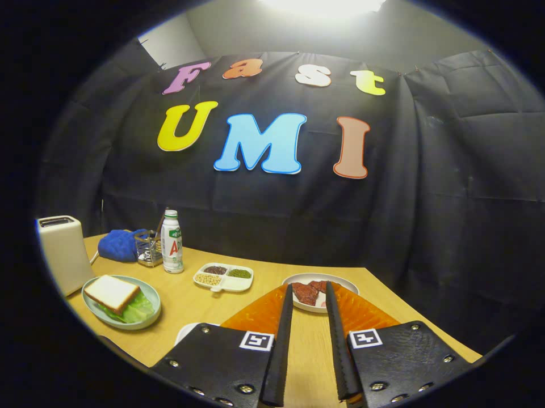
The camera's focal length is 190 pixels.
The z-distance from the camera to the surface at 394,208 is 58.9 centimeters.
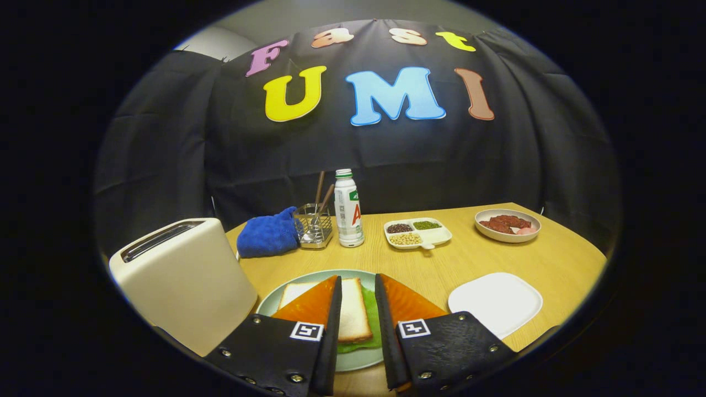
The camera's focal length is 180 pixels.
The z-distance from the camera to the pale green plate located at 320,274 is 27.2 centimeters.
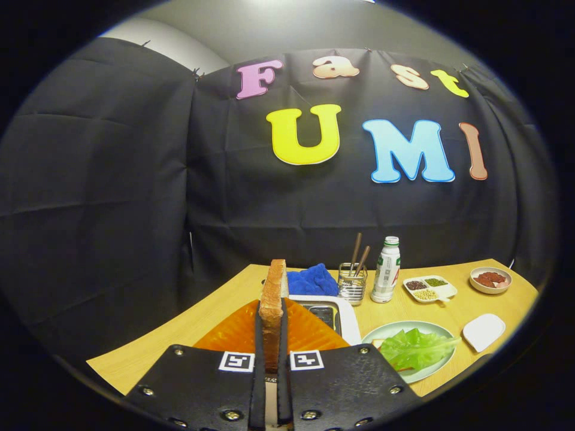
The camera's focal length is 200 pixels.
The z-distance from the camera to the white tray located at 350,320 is 17.7 centimeters.
